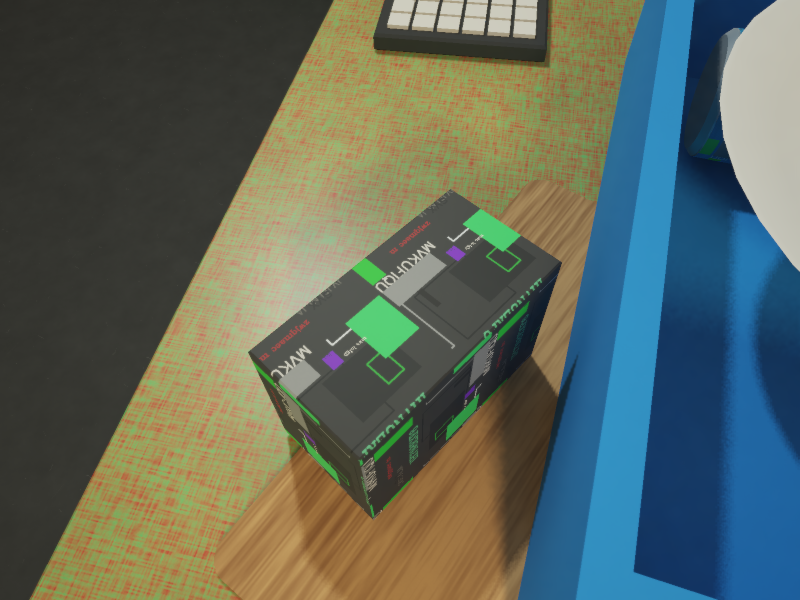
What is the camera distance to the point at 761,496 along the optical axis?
0.874 feet

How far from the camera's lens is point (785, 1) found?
0.972 feet

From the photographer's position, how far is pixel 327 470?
0.272 meters

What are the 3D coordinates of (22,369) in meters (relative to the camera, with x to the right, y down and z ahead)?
(-0.676, 0.124, 1.074)

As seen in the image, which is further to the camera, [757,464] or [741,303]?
[741,303]

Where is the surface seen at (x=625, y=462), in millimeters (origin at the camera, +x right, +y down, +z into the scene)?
(59, 43, 158)

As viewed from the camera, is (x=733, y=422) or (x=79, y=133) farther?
(x=79, y=133)

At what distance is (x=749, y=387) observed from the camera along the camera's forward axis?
0.295 metres

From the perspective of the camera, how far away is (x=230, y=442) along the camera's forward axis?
0.291 metres

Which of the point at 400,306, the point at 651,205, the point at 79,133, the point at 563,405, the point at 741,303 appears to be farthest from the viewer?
the point at 79,133

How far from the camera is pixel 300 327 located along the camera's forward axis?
0.755 ft

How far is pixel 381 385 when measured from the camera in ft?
0.708

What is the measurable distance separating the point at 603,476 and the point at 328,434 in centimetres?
9.6

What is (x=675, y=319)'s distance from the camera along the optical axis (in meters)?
0.318

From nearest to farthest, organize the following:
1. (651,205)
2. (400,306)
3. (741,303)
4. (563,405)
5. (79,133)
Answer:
(651,205)
(400,306)
(563,405)
(741,303)
(79,133)

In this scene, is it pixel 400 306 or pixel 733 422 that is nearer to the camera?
pixel 400 306

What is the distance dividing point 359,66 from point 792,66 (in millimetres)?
282

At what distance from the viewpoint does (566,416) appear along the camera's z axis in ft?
0.806

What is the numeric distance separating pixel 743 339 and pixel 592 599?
22.2 cm

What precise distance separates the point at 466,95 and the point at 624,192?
216 millimetres

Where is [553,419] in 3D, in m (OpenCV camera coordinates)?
(0.075, 0.058, 0.292)

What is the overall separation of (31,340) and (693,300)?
115.0 cm

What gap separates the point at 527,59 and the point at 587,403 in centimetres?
33.2
